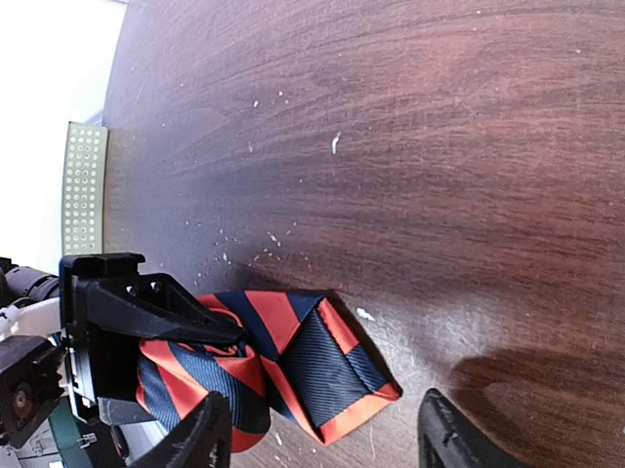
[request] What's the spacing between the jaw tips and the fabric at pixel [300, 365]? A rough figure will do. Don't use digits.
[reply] forty-seven millimetres
